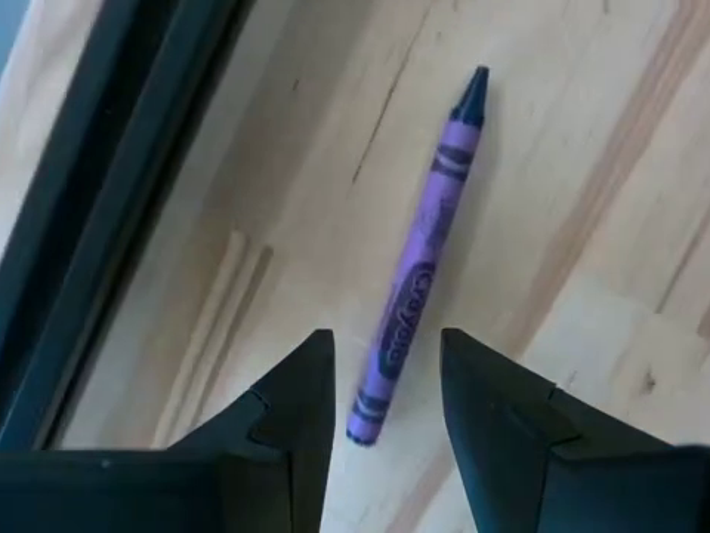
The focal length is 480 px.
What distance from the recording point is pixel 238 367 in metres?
0.118

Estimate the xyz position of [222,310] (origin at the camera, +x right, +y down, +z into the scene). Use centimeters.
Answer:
(-3.2, 1.1, 11.5)

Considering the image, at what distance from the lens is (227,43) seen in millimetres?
104

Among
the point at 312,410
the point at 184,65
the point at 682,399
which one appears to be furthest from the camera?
the point at 682,399

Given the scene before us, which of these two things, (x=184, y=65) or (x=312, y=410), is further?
(x=184, y=65)

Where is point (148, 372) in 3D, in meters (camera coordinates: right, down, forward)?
(-0.051, 0.026, 0.117)

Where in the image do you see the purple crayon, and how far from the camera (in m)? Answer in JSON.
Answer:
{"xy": [411, 282], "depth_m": 0.113}

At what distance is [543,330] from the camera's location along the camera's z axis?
0.118 metres

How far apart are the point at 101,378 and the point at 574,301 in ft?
0.387

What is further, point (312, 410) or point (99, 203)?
point (99, 203)

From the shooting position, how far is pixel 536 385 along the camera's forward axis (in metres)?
0.077

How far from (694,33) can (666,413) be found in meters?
0.091

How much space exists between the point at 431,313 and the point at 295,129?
53mm

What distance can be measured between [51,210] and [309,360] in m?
0.063

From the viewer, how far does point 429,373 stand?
4.69 inches

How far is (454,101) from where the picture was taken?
108 mm

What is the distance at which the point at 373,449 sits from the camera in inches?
4.83

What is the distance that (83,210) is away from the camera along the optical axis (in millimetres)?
100
